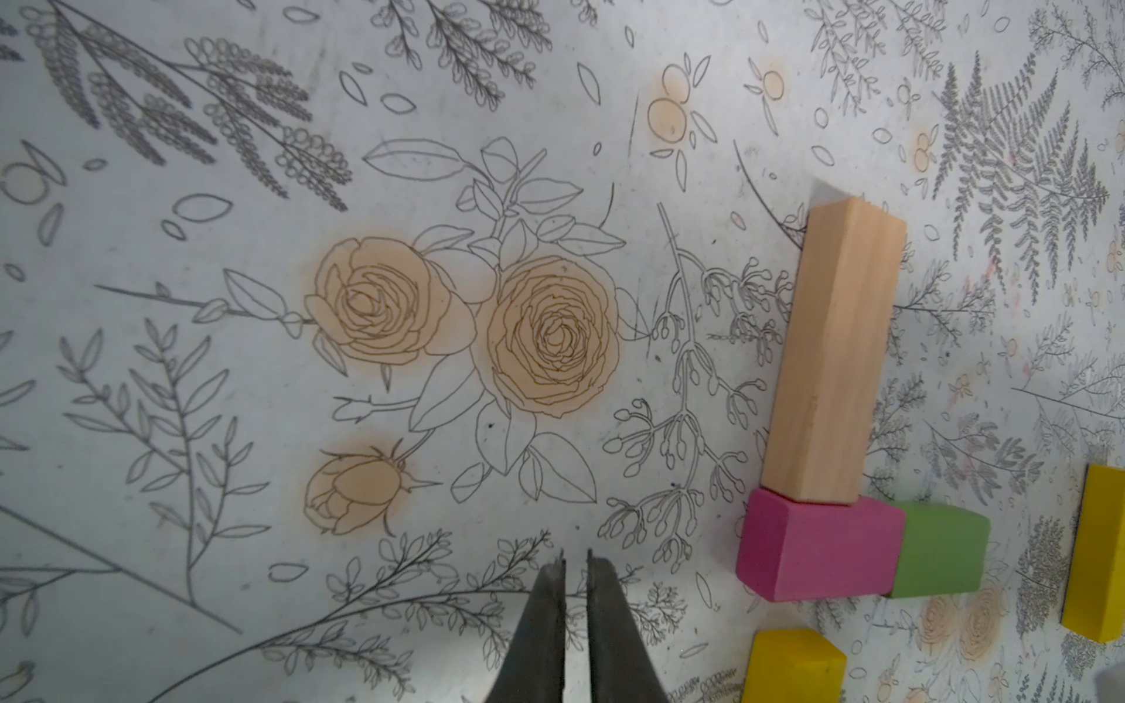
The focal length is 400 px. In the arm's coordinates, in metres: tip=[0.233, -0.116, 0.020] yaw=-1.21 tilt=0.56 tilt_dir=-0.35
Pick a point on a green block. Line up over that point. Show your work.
Green block: at (931, 552)
Going straight down, the gripper lands at: (552, 553)
Gap right in the picture ~ 0.146 m
Gap up in the picture ~ -0.023 m
Picture right, in the arm's axes = (cos(yaw), sin(yaw)) = (cos(-1.21), sin(-1.21)) = (0.353, -0.936)
Picture up, in the arm's axes = (-sin(yaw), cos(yaw)) = (0.936, 0.353)
Move = gap right * picture right + gap up * picture up = 0.146 * (0.353, -0.936) + (-0.023) * (0.936, 0.353) = (0.030, -0.145) m
Goal = tip + move = (0.233, -0.116) + (0.030, -0.145) = (0.263, -0.261) m
Length of the move = sqrt(0.030**2 + (-0.145)**2) = 0.148 m
Lined up before the move (within 0.02 m)? 0.148 >= 0.02, so no
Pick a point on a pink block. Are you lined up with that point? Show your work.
Pink block: at (817, 547)
Going straight down, the gripper lands at: (552, 553)
Gap right in the picture ~ 0.082 m
Gap up in the picture ~ -0.007 m
Picture right, in the arm's axes = (cos(yaw), sin(yaw)) = (cos(-1.21), sin(-1.21)) = (0.353, -0.936)
Picture up, in the arm's axes = (-sin(yaw), cos(yaw)) = (0.936, 0.353)
Move = gap right * picture right + gap up * picture up = 0.082 * (0.353, -0.936) + (-0.007) * (0.936, 0.353) = (0.022, -0.079) m
Goal = tip + move = (0.233, -0.116) + (0.022, -0.079) = (0.255, -0.195) m
Length of the move = sqrt(0.022**2 + (-0.079)**2) = 0.082 m
Lined up (within 0.02 m)? 0.082 >= 0.02, so no
